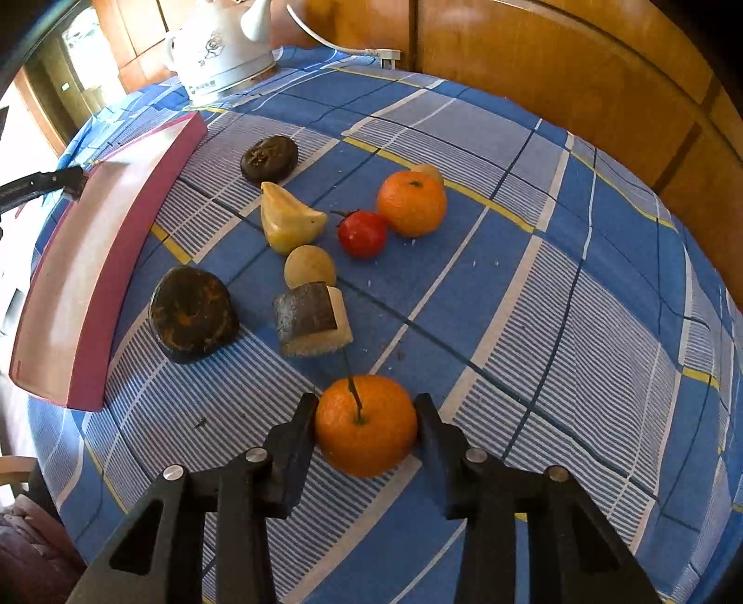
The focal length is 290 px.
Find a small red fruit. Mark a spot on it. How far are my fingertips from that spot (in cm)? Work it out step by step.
Where the fingertips would meet: pixel (368, 403), depth ≈ 12.9 cm
Small red fruit: pixel (362, 231), depth ≈ 14.3 cm
Forward = object depth − fingertip depth = 14.3 − 12.9 = 1.4 cm
Right of the fingertips ≈ -0.3 cm
Down from the fingertips ≈ -8.5 cm
Total distance = √(forward² + right² + down²) = √(1.4² + (-0.3)² + (-8.5)²) = 8.6 cm
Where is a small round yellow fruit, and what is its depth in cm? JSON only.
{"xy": [308, 265], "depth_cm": 13.4}
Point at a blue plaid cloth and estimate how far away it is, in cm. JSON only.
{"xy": [563, 321], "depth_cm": 13.9}
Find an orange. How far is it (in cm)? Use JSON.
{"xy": [367, 447], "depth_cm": 9.2}
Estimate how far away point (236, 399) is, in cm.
12.8
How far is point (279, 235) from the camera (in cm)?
13.7
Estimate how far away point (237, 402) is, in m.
0.127
